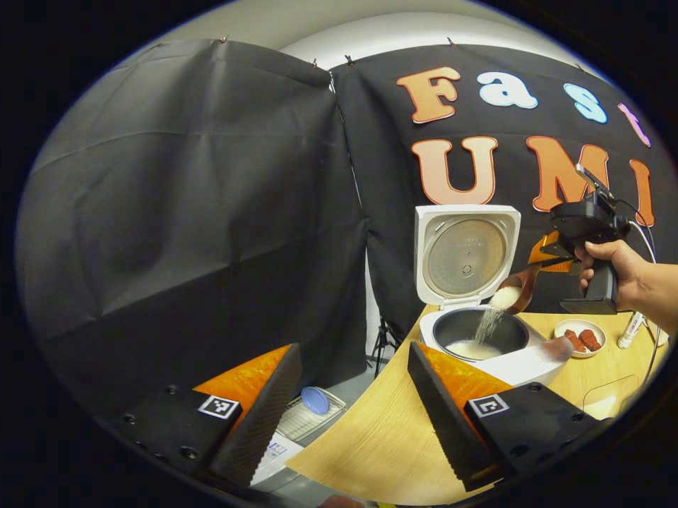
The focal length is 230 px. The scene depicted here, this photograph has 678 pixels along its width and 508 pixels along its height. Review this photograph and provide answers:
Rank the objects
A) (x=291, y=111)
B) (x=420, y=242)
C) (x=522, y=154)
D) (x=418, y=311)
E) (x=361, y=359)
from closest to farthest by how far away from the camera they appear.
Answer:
1. (x=420, y=242)
2. (x=522, y=154)
3. (x=291, y=111)
4. (x=418, y=311)
5. (x=361, y=359)

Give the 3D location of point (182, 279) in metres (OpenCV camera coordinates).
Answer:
(-0.365, 0.063, 0.431)

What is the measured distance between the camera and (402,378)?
1.438ft

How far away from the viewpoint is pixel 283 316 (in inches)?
26.97

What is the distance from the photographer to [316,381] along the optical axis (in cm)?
95.0

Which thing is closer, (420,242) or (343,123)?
(420,242)

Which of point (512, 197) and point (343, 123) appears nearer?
point (512, 197)

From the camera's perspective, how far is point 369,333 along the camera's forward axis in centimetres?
125.8

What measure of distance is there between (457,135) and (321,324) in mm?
992

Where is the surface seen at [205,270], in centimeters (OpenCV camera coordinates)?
(-32.3, 4.4, 47.8)

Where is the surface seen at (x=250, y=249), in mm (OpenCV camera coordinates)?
(-241, -15, 579)

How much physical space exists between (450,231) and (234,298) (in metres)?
0.551

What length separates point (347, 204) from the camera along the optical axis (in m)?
0.951

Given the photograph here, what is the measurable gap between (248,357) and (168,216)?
1.628ft

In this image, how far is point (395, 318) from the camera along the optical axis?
114.7cm

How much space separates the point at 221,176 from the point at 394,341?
1.270 meters

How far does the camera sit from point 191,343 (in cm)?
44.5

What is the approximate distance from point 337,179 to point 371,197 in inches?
7.75

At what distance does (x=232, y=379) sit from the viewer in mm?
90

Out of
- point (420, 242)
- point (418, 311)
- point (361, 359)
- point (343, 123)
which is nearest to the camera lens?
point (420, 242)

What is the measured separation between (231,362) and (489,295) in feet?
2.403

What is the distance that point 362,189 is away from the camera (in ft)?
3.282

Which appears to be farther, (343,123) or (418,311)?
(418,311)
